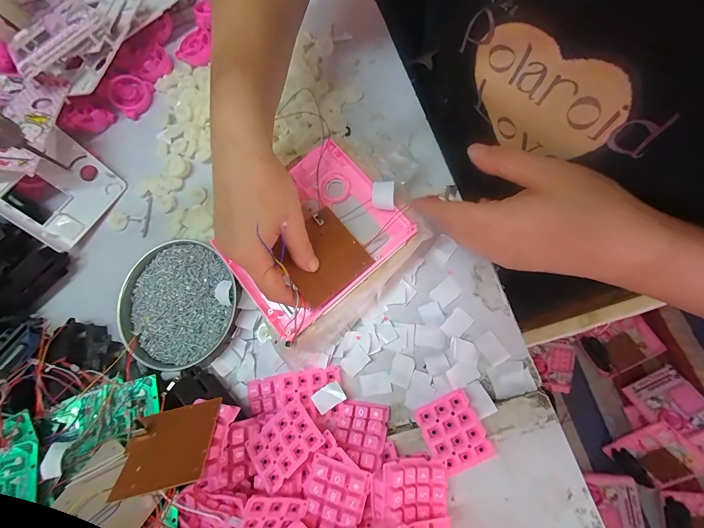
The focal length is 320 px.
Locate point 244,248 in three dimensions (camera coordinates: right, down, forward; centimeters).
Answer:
(-8.1, -1.1, 23.8)

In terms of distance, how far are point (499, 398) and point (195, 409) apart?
0.275m

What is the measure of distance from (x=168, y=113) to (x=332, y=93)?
218mm

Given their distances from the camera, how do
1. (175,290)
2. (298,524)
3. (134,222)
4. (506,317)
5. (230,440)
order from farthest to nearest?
(134,222) → (175,290) → (506,317) → (230,440) → (298,524)

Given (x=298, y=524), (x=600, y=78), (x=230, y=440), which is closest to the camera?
(x=600, y=78)

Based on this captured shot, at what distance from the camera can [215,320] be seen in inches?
13.52

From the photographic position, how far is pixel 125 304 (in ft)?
1.154

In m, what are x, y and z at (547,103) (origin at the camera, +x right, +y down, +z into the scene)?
(0.127, -0.104, 0.206)

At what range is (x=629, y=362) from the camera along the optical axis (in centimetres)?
83.8

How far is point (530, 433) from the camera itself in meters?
0.274

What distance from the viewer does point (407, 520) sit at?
255 mm

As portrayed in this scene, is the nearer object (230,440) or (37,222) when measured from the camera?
(230,440)

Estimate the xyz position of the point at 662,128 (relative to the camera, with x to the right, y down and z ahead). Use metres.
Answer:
(0.169, -0.074, 0.173)

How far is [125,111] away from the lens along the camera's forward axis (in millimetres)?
415

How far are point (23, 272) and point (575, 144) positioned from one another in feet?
1.838

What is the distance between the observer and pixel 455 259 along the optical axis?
12.82 inches

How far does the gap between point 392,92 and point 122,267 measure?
389 millimetres

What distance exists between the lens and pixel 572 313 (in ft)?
1.728

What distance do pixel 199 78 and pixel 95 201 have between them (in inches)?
8.06

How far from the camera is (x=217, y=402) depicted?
0.285m

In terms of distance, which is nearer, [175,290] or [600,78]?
[600,78]

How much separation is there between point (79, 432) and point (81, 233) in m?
0.235
